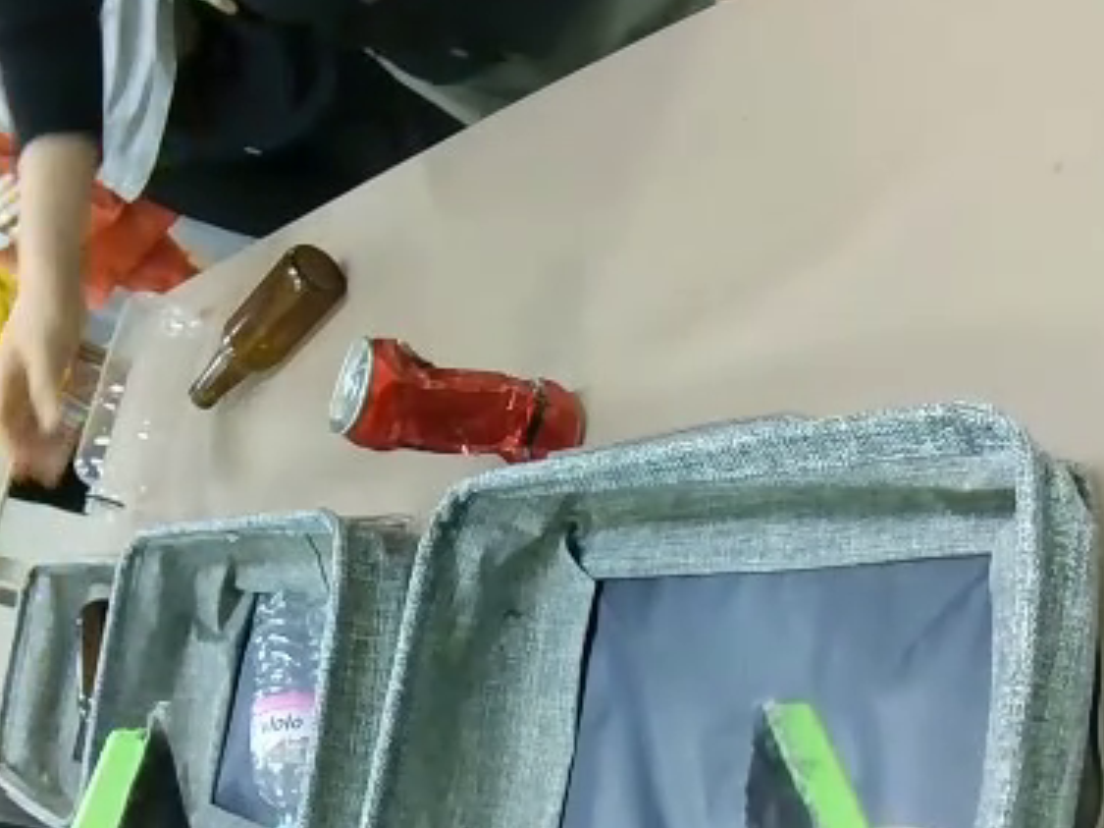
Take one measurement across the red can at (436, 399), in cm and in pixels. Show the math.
Real size ~ 13.1 cm
Edge pixels: (334, 390), (581, 412)
Size in pixels = sqrt((581 - 334)**2 + (412 - 390)**2) = 248 px
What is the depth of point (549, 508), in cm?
49.0
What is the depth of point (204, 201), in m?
1.341
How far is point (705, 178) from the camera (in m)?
0.542
